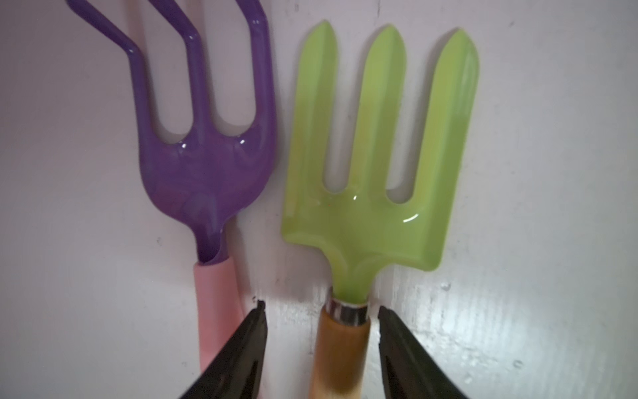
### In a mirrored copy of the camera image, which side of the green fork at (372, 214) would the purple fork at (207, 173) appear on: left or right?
Right.

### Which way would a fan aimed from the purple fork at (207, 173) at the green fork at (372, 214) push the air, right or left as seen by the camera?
Right.

